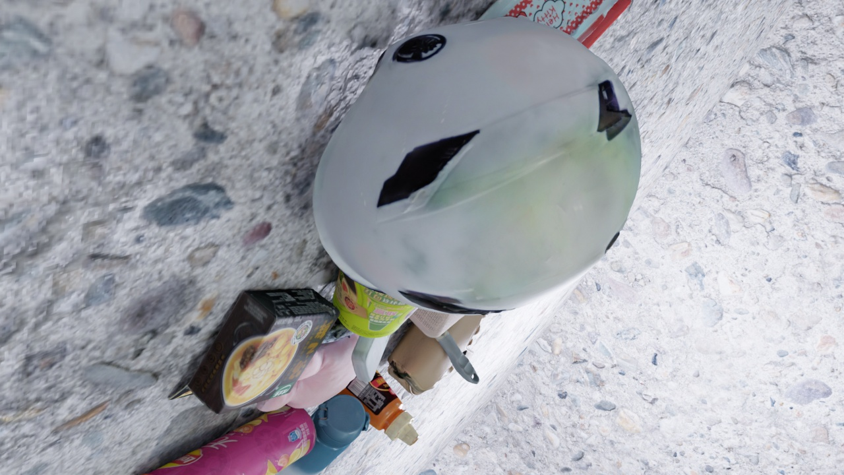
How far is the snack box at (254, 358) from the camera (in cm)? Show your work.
Edge pixels: (302, 288), (216, 413)
Physical size ~ 14.1 cm
Size in the image = sqrt((302 - 216)**2 + (413 - 288)**2) = 152 px
Focal length ~ 610 px
Depth = focal length * physical size / size in the image = 610 * 14.1 / 152 = 56.6 cm
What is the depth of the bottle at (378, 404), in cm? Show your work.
Edge pixels: (353, 379), (417, 439)
Physical size ~ 11.7 cm
Size in the image = sqrt((417 - 353)**2 + (439 - 379)**2) = 88 px
Depth = focal length * physical size / size in the image = 610 * 11.7 / 88 = 81.1 cm
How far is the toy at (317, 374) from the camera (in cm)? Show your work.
Edge pixels: (269, 411), (354, 334)
Physical size ~ 13.2 cm
Size in the image = sqrt((354 - 269)**2 + (411 - 334)**2) = 115 px
Depth = focal length * physical size / size in the image = 610 * 13.2 / 115 = 70.0 cm
